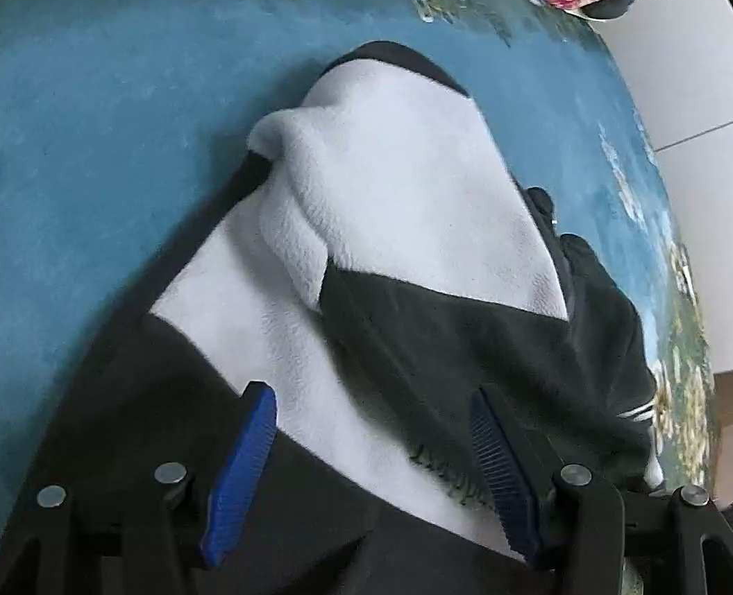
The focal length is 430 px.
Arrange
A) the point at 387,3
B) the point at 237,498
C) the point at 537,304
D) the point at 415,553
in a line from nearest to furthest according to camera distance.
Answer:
the point at 237,498 < the point at 415,553 < the point at 537,304 < the point at 387,3

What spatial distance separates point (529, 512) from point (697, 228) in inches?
68.63

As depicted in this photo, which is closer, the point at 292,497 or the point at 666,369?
the point at 292,497

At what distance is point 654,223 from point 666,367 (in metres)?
0.346

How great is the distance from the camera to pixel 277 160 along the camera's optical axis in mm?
173

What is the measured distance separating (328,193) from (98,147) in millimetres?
102

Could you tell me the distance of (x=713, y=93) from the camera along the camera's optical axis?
1007 millimetres

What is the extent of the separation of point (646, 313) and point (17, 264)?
0.738 meters

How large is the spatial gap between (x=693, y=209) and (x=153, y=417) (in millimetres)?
1759

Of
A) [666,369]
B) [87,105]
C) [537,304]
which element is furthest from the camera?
[666,369]

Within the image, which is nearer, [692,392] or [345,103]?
[345,103]

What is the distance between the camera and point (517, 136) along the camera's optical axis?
1.297 ft

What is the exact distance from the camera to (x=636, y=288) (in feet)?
1.839

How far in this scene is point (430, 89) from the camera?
21.5 centimetres

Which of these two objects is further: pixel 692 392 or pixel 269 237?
pixel 692 392

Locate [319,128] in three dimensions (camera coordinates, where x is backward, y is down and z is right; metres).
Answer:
(-0.169, -0.071, -0.020)

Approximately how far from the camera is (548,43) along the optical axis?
60.4 centimetres

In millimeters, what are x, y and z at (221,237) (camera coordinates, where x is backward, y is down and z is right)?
(-168, -24, -59)

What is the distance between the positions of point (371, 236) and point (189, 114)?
106 mm

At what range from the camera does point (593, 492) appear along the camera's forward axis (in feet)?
0.226

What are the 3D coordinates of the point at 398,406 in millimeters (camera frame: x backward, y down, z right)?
(-187, 49, 14)

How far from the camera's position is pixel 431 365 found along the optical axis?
0.640 feet

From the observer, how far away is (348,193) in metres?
0.169
